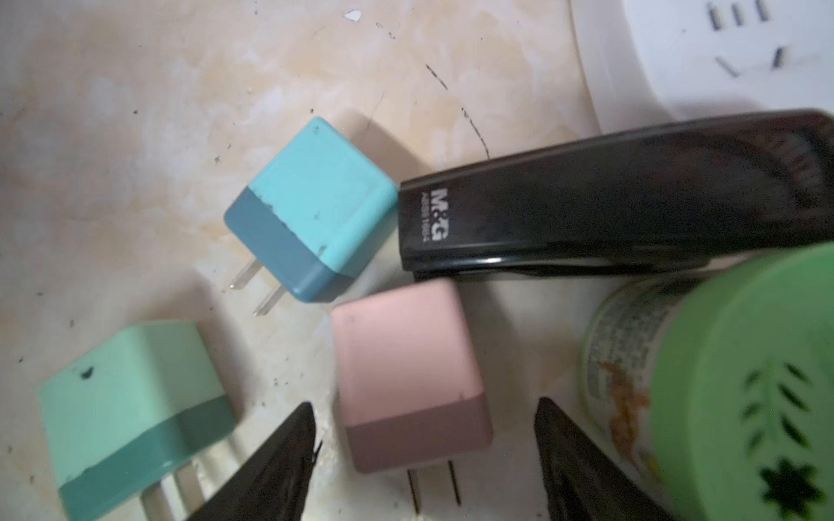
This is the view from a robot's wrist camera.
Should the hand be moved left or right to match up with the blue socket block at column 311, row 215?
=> Left, I think.
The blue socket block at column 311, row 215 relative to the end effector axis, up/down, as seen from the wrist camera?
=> Go 6 centimetres up.
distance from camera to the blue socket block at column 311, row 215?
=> Its depth is about 9 centimetres.
